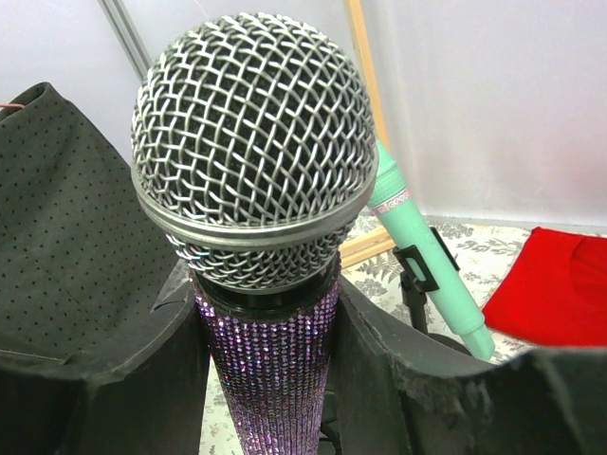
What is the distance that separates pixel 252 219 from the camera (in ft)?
0.24

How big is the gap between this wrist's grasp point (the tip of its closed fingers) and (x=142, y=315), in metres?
0.61

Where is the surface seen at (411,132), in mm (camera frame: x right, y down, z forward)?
(171, -152, 672)

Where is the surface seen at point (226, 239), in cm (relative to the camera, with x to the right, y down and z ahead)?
(-1.4, 0.2, 7.4)

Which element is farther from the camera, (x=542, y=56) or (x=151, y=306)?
(x=151, y=306)

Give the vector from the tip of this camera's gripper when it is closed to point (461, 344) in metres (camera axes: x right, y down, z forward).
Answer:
(0.202, 0.122, 0.360)

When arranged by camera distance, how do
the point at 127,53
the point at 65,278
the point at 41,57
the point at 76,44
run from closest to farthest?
the point at 65,278
the point at 41,57
the point at 76,44
the point at 127,53

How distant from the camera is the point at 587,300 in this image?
50.2 centimetres

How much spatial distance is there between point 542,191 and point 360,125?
0.66 metres

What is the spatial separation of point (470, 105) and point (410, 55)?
0.11 m

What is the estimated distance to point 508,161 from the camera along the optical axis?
0.63m

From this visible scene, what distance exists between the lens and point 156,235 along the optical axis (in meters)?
0.73

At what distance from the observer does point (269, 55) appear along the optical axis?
0.07m

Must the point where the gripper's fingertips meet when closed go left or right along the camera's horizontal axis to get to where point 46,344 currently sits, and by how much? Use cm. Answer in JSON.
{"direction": "left", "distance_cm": 33.7}

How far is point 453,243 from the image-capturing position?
672 millimetres

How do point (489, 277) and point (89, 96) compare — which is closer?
point (489, 277)

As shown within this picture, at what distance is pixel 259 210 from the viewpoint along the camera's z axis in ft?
0.24

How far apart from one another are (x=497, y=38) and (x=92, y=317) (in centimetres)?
68.0

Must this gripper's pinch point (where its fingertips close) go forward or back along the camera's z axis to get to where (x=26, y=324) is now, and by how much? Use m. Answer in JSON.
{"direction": "forward", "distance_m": 0.359}

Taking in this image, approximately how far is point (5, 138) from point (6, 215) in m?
0.10

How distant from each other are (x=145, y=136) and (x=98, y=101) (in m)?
0.83

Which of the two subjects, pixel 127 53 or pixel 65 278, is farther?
pixel 127 53

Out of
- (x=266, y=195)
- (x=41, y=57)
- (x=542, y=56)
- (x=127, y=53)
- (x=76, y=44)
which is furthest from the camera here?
(x=127, y=53)

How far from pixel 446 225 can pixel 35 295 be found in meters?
0.64

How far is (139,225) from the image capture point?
696 mm

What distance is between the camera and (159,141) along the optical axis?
0.237 ft

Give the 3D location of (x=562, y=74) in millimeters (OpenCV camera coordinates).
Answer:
(319, -189, 529)
